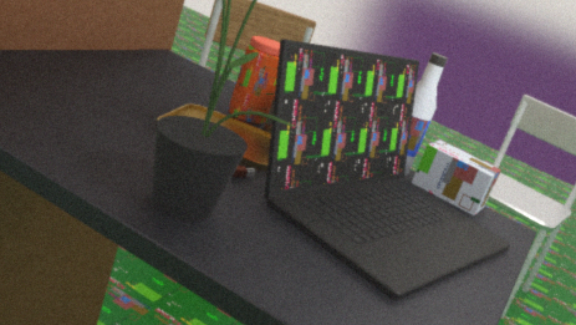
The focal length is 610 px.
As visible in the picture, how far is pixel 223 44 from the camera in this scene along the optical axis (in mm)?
692

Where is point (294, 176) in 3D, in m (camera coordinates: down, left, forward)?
(0.019, -0.010, 0.856)

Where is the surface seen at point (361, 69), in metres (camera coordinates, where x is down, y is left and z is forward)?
(-0.144, -0.113, 0.922)

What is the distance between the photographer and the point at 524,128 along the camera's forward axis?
272.3 centimetres

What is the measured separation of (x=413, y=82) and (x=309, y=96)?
0.909ft

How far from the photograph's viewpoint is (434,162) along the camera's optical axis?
1.071 m

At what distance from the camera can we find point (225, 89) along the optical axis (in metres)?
1.273

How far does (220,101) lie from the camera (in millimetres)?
1186

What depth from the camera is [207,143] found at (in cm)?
70.4

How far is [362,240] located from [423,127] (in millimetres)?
377

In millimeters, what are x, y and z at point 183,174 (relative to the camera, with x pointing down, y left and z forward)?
(13, 114, 695)

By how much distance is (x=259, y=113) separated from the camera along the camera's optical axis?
69.8cm

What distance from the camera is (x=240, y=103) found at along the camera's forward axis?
43.40 inches

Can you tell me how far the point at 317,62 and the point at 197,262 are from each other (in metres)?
0.337

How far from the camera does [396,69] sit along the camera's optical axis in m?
0.993
